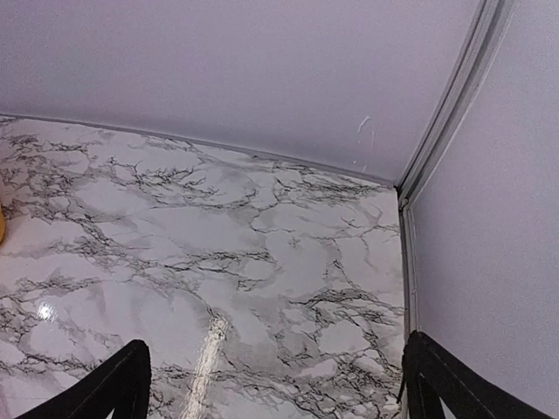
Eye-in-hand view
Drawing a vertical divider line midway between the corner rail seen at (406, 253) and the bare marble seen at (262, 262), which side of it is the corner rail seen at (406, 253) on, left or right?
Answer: right
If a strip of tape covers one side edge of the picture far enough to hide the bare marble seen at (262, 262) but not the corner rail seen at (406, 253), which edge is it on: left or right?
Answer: left
